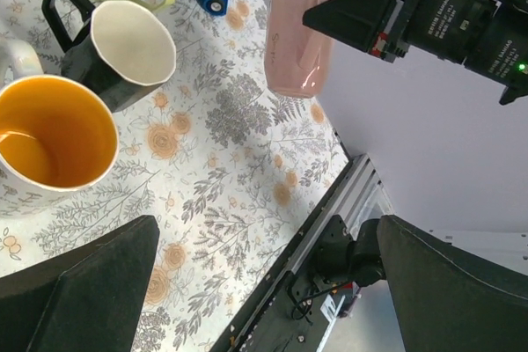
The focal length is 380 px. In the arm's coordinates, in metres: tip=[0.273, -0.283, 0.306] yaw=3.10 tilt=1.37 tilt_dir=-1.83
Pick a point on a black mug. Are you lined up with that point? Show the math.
Black mug: at (132, 60)
Going straight down, the gripper lands at: (35, 280)
Offset right in the image ≈ 0.014 m
Offset up in the image ≈ 0.202 m
Image right, in the arm's axes = (cos(yaw), sin(yaw)) = (cos(3.10), sin(3.10)) = (-0.999, 0.042)
Image up, in the arm's axes = (-sin(yaw), cos(yaw)) = (-0.042, -0.999)
Move = offset right × image right + offset up × image up = 0.014 × (-0.999, 0.042) + 0.202 × (-0.042, -0.999) = (-0.022, -0.201) m
Goal = tip + move = (0.273, -0.283) + (-0.022, -0.201) = (0.251, -0.484) m
Distance to move = √((-0.022)² + (-0.201)²) = 0.202 m
Lined up (within 0.02 m)? 0.202 ≥ 0.02, so no
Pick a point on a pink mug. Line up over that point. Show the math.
Pink mug: at (297, 47)
Going straight down, the gripper lands at: (35, 280)
Offset right in the image ≈ 0.138 m
Offset up in the image ≈ 0.230 m
Image right, in the arm's axes = (cos(yaw), sin(yaw)) = (cos(3.10), sin(3.10)) = (-0.999, 0.042)
Image up, in the arm's axes = (-sin(yaw), cos(yaw)) = (-0.042, -0.999)
Move = offset right × image right + offset up × image up = 0.138 × (-0.999, 0.042) + 0.230 × (-0.042, -0.999) = (-0.148, -0.224) m
Goal = tip + move = (0.273, -0.283) + (-0.148, -0.224) = (0.125, -0.507) m
Distance to move = √((-0.148)² + (-0.224)²) = 0.268 m
Lined up to begin with (within 0.02 m)? 0.268 ≥ 0.02, so no
